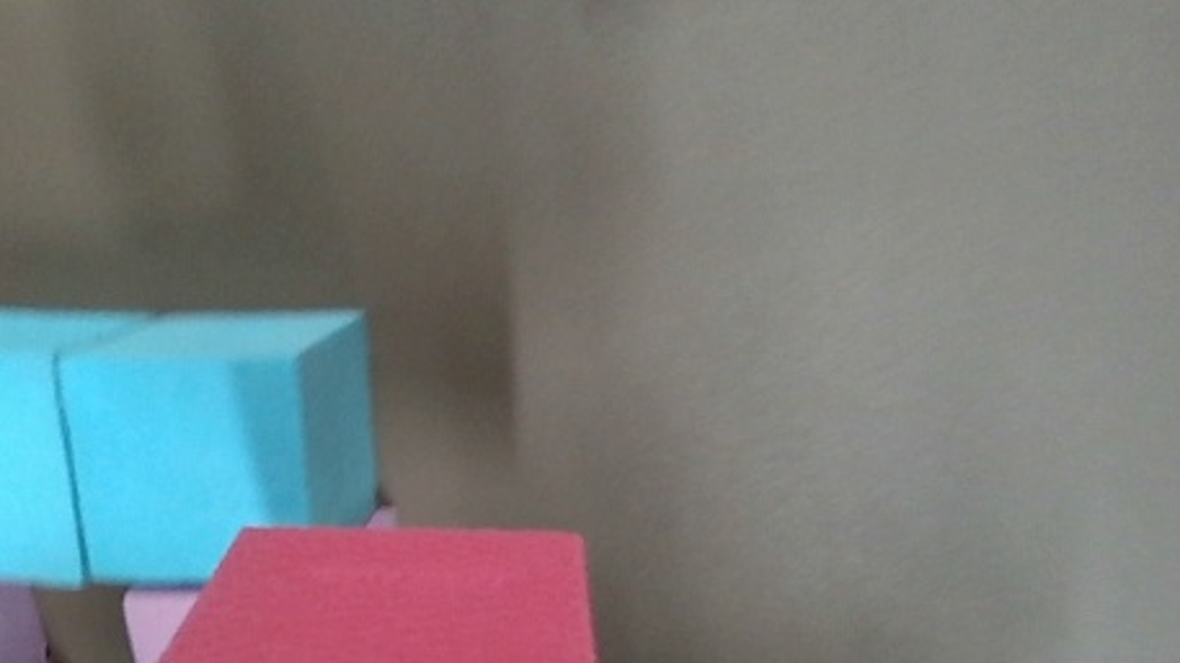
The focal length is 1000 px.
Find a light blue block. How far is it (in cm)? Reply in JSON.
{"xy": [218, 424], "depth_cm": 23.6}
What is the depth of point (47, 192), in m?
0.287
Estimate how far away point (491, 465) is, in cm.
29.0
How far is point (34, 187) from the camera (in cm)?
28.7
